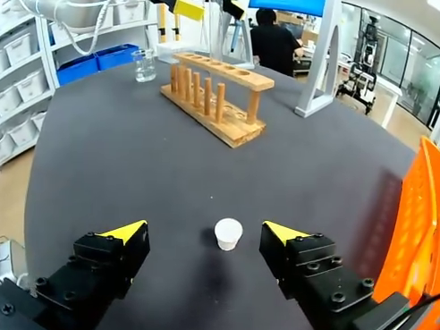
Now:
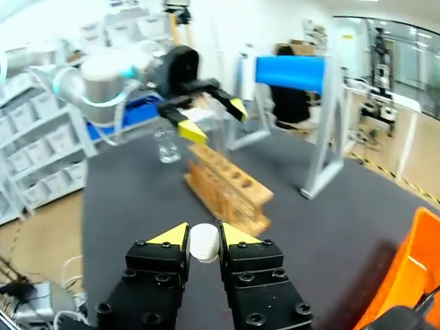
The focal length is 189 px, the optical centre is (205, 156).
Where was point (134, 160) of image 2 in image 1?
[106, 83]
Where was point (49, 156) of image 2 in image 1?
[16, 106]
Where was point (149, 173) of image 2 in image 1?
[122, 92]
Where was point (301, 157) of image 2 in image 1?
[291, 88]
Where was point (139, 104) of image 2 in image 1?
[114, 50]
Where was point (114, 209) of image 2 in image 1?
[76, 123]
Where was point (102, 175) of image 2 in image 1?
[68, 98]
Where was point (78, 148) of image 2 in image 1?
[46, 95]
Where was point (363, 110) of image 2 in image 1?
[341, 87]
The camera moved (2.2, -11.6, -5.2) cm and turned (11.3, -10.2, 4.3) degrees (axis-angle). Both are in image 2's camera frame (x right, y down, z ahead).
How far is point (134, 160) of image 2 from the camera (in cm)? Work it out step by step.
Match in image 1: (106, 83)
Lens distortion: too large to triangulate
Depth ≈ 63.3 cm
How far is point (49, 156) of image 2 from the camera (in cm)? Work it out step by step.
Match in image 1: (16, 106)
Lens distortion: too large to triangulate
Depth ≈ 154.0 cm
